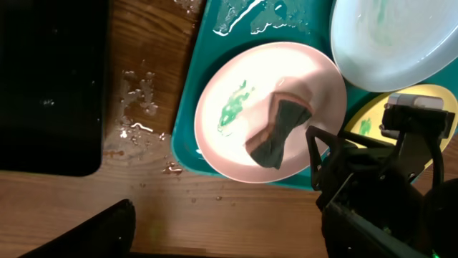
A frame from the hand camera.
<question>If the gripper must move toward the sponge, should it shift left or right in the camera image?</question>
<answer>Right.</answer>
<question>If a pan meant to centre the white plate seen at column 395, row 35 went the right way but far too far, which edge of the view would the white plate seen at column 395, row 35 drift toward, right or left?</question>
<answer>Left.</answer>
<question>Which side should I shove the white plate seen at column 395, row 35 from, right or left, so it slides out of the frame across the closer side edge?</question>
<answer>Left.</answer>
<question>Fill the blank with left or right so the sentence is correct for the camera view: 'The gripper is not to the ___ of the sponge.'</question>
<answer>Right.</answer>
